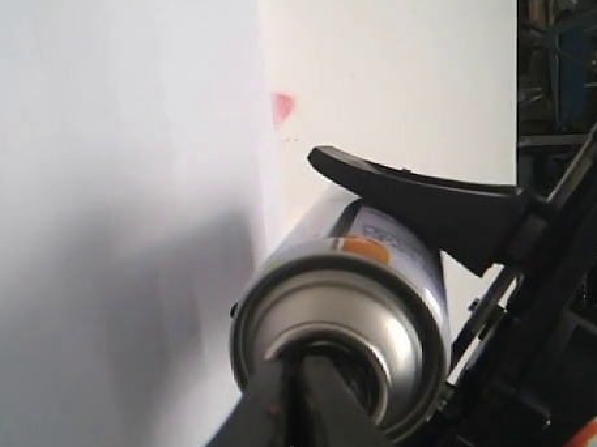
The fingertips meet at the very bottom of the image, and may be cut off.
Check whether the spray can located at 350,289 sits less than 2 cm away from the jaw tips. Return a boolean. false
